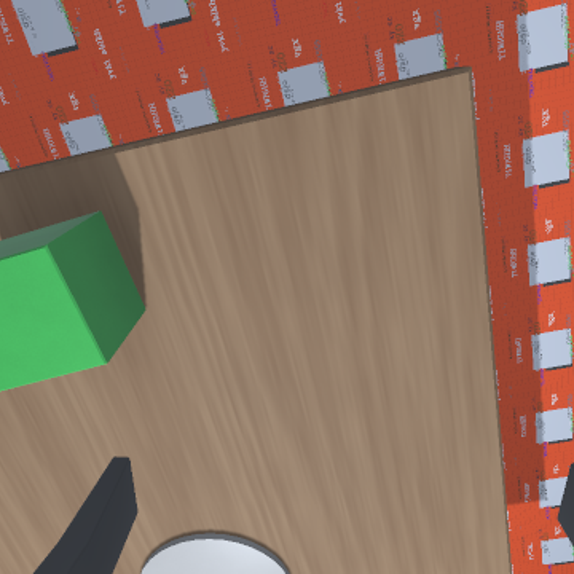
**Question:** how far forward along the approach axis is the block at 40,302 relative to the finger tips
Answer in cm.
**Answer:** Something like 7.4 cm.

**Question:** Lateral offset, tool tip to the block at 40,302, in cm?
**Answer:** About 10.9 cm left.

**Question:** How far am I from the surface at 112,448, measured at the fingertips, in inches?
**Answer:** The surface at 112,448 is 7.8 in away.

